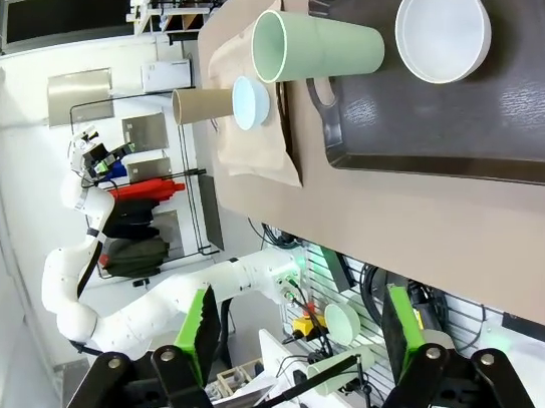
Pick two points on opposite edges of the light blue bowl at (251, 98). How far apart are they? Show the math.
True size ~ 10.3 cm
Edges: (250, 78), (250, 128)
Size in the image = 128 - 78 = 50 px
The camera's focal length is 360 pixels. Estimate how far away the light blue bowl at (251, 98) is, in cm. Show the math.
Depth = focal length * true size / size in the image = 360 * 10.3 / 50 = 74.2 cm
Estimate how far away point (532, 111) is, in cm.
30.3
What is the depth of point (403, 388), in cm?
9.6
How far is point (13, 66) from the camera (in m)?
3.035
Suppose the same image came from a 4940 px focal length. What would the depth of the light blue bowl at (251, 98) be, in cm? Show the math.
Depth = focal length * true size / size in the image = 4940 * 10.3 / 50 = 1017.6 cm
